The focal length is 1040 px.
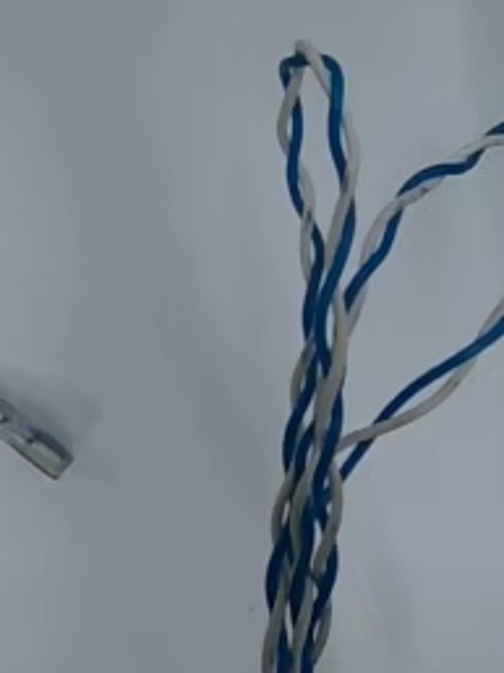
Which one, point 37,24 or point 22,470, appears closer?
point 37,24

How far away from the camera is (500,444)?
178 mm

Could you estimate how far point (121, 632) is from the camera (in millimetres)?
194

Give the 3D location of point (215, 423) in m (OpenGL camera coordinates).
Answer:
(-0.006, -0.015, -0.179)

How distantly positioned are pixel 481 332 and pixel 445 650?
62 mm

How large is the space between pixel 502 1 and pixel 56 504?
0.114 meters

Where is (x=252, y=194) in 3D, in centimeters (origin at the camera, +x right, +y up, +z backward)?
(0.0, 2.3, -16.6)

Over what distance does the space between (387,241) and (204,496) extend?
0.184 ft

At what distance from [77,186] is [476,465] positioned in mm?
83

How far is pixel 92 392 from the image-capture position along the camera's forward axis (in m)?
0.179

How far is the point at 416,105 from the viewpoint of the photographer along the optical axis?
0.524ft

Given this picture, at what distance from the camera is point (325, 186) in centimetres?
16.4

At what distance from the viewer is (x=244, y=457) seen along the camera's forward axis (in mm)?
181

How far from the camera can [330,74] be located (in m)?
0.158

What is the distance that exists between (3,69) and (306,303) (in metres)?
0.061

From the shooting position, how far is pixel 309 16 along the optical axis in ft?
0.513

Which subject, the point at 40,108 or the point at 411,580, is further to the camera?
the point at 411,580

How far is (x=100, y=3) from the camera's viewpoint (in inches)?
6.20

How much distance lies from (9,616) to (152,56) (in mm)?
106

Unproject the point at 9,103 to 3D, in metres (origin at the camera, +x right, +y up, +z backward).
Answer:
(-0.038, 0.037, -0.163)
